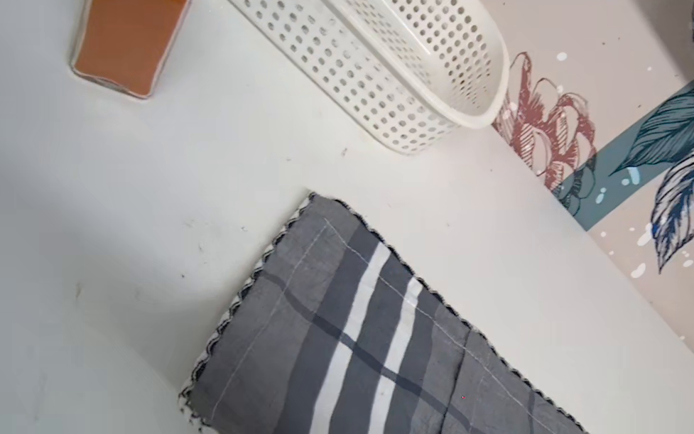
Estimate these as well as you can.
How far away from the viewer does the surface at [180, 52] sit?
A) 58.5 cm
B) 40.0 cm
B

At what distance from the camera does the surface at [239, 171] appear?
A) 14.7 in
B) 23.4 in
A

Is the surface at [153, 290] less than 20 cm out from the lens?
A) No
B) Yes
A

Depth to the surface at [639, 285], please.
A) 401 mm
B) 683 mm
B

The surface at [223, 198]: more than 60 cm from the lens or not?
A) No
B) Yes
A

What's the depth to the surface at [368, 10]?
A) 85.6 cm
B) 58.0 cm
B

